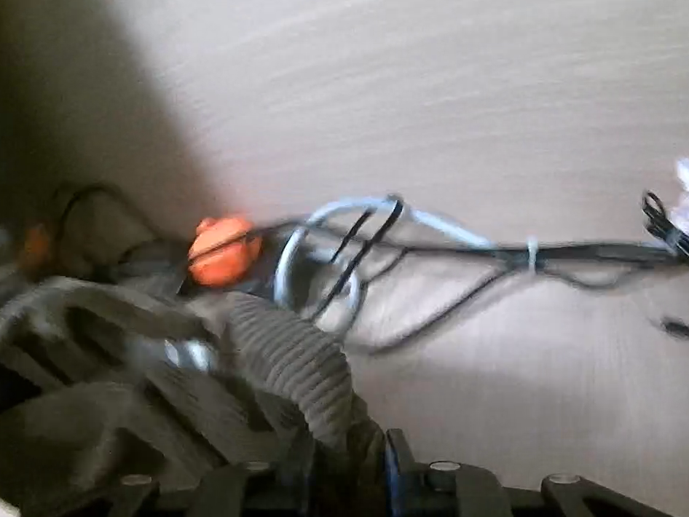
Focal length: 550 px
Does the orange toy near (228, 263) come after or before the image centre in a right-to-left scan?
After.
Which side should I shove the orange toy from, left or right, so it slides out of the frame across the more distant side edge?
Left.
